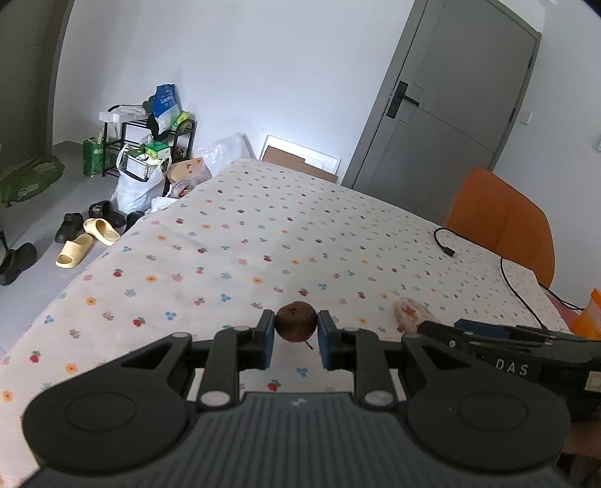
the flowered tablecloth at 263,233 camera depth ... 273 mm.
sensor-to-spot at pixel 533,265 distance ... 642 mm.
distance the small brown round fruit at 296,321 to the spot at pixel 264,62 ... 1668 mm.
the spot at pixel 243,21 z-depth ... 1211 mm.
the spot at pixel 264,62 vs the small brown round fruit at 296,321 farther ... The spot at pixel 264,62.
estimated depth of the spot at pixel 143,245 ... 200 mm.
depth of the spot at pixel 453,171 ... 1512 mm.
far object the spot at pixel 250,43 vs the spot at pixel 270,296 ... The spot at pixel 250,43.
